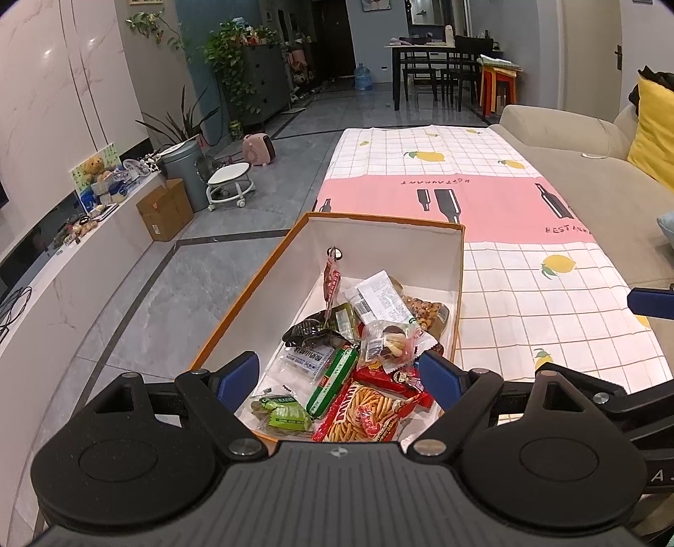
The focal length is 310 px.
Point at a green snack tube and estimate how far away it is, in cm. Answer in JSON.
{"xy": [345, 359], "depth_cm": 31.8}
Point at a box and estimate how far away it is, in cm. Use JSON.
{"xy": [164, 209], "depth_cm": 142.3}
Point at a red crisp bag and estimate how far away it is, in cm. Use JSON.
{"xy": [363, 415], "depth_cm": 26.4}
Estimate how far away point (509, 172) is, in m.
0.696
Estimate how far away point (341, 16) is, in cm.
387.0
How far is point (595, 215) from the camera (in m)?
0.525
